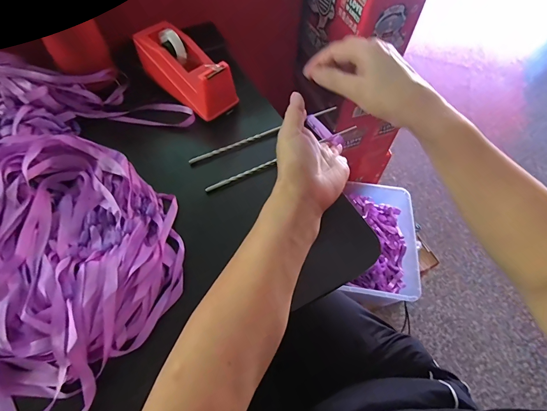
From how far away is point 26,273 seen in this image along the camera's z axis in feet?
0.964

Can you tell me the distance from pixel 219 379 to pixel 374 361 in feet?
0.976

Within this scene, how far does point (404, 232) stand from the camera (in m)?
0.817

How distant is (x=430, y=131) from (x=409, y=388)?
0.315 meters

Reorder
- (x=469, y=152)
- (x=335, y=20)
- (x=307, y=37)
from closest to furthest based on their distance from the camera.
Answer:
(x=469, y=152)
(x=335, y=20)
(x=307, y=37)

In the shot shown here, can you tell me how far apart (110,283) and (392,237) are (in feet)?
2.282

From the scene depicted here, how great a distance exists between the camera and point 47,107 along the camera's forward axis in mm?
407

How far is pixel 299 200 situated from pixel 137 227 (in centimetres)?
17.2

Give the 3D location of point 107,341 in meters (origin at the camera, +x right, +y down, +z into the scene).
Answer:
(-0.143, 0.117, 0.271)

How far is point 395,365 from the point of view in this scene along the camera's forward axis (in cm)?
44.1

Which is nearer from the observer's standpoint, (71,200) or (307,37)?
(71,200)

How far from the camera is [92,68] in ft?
1.446

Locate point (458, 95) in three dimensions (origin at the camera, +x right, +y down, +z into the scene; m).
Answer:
(1.064, -0.630, 1.805)

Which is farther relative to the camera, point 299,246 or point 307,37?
point 307,37

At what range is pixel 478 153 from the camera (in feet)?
0.962

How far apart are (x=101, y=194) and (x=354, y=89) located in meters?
0.291

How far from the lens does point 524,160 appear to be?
1565 millimetres

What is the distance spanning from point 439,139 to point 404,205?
589 mm

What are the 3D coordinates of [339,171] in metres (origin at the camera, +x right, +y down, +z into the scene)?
(0.071, -0.036, 0.336)

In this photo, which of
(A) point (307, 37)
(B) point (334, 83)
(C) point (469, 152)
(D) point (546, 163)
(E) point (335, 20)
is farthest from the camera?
(D) point (546, 163)

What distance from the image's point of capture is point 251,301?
0.259 meters

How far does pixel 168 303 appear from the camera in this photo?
310 millimetres

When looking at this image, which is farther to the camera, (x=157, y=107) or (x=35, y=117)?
(x=157, y=107)
